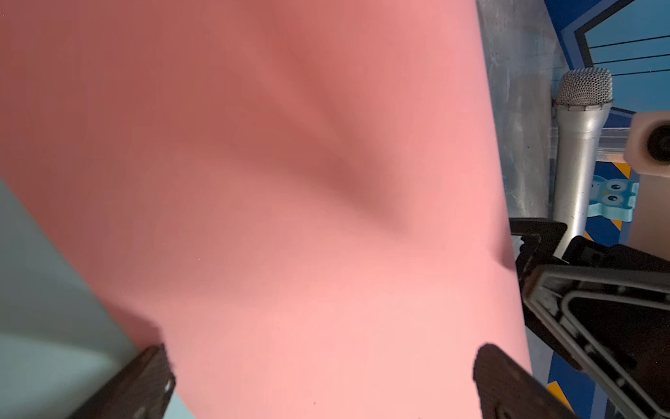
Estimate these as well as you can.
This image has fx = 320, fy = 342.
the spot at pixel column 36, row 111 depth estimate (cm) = 6.9
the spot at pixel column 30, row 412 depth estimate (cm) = 8.0
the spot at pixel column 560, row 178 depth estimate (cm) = 37.3
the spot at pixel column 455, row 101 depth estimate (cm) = 15.2
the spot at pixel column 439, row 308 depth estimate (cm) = 17.2
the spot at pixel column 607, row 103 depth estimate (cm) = 31.8
